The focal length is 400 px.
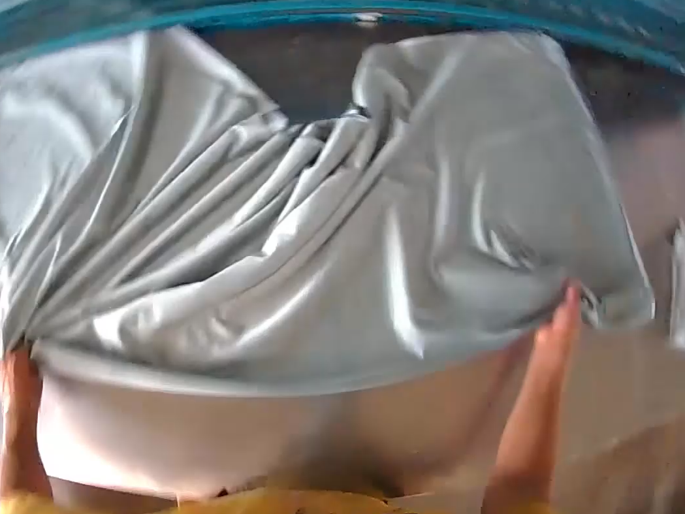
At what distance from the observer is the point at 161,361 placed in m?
0.501

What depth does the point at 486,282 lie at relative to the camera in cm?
57.5

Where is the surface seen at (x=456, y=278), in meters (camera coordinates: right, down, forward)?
(0.169, 0.032, 0.573)

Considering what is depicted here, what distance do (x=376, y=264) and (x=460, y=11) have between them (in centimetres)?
58.6

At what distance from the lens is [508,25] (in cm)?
74.3

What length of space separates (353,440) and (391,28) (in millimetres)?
729

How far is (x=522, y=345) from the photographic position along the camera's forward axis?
0.527m

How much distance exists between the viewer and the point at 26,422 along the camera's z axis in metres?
0.376

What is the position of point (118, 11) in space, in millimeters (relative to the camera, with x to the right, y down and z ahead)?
(-448, -523, 636)

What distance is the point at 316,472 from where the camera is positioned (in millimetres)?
552

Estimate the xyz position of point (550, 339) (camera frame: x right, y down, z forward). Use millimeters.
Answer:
(292, 116, 497)

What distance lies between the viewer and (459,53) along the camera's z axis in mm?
696

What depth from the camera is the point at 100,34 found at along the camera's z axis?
64.6 centimetres

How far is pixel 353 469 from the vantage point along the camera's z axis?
21.39 inches
